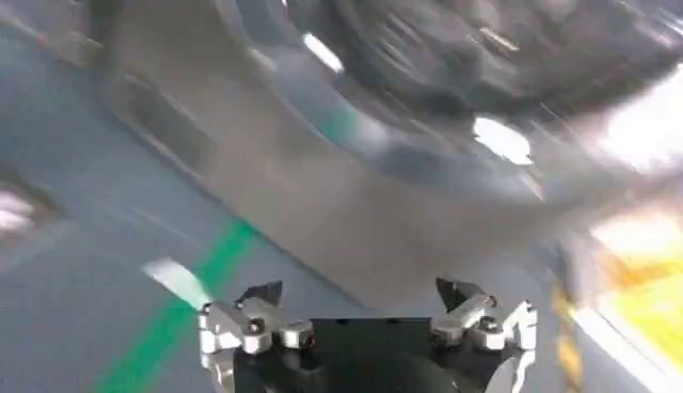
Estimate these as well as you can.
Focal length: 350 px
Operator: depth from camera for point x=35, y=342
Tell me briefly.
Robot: Approximately 17.3 in.
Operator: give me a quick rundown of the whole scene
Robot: The view is motion-blurred, with a black and silver gripper at the bottom edge. A large curved metallic-looking object with a shiny, reflective inner area fills much of the top. Around it is a blue-grey floor with a green stripe on the left, and a bright yellow area on the right.
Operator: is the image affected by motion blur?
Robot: Yes, the background is clearly blurred.
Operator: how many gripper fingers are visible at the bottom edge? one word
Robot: Two
